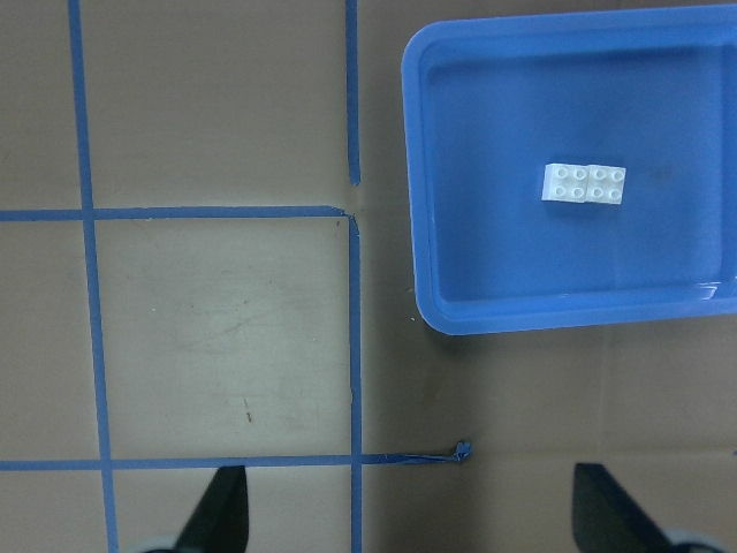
the surface at (576, 139) depth (from camera) ... 48.2 cm.
the surface at (348, 236) z distance from camera ... 48.9 cm.
depth of the surface at (582, 196) ... 46.6 cm.
the surface at (127, 134) depth ... 47.4 cm.
camera range to the surface at (488, 529) ... 52.9 cm.
depth reading for the surface at (555, 258) ... 49.5 cm.
